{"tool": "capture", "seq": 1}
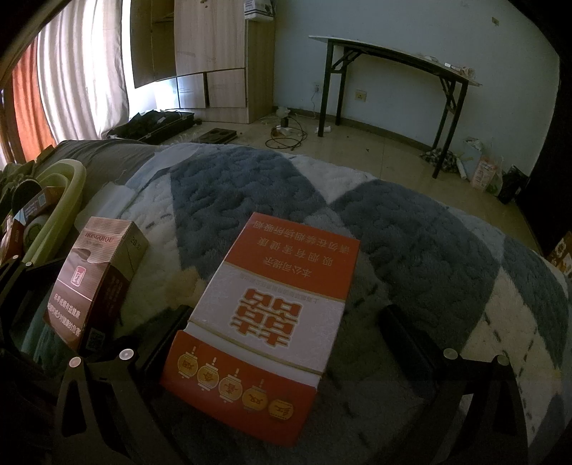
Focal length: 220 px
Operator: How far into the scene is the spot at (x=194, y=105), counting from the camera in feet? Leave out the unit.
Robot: 5.1
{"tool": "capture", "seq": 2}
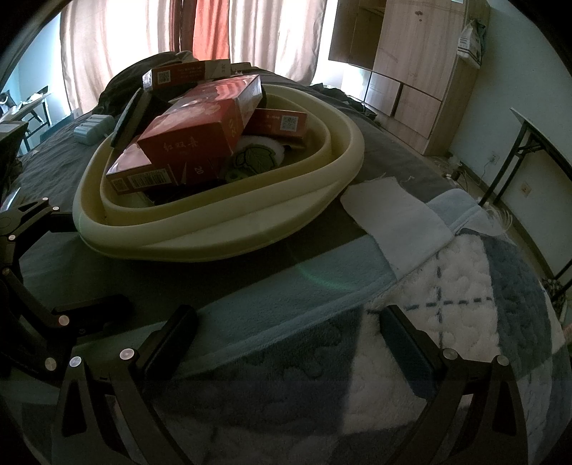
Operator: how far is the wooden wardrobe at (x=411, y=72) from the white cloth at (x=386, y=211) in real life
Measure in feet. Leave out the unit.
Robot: 5.7
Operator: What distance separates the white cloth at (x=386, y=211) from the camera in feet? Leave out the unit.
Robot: 0.6
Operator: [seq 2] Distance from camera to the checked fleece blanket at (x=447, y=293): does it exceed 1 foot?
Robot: no
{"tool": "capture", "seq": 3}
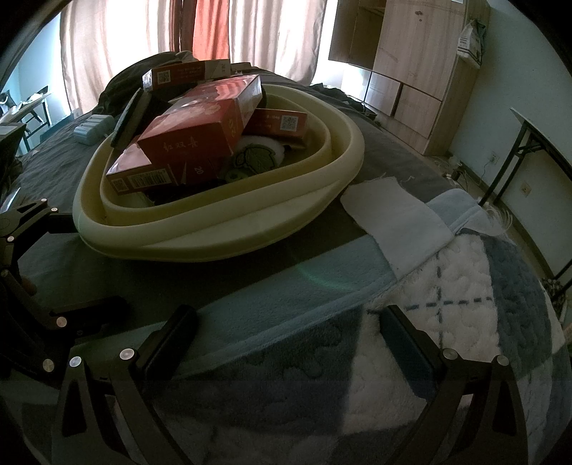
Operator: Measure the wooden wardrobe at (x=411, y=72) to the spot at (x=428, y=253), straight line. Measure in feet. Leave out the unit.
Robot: 5.8
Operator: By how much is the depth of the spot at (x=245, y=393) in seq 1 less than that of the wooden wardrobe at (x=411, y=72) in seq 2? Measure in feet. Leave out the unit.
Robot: 3.4
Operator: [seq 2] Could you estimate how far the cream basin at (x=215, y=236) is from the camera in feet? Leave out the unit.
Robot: 0.4
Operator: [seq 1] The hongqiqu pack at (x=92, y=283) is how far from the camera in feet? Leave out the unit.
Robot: 0.3
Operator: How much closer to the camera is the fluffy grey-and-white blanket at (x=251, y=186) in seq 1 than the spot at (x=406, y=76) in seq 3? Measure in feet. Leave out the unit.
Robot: 3.2
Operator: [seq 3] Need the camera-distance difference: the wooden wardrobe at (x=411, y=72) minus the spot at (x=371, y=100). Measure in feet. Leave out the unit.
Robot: -1.6
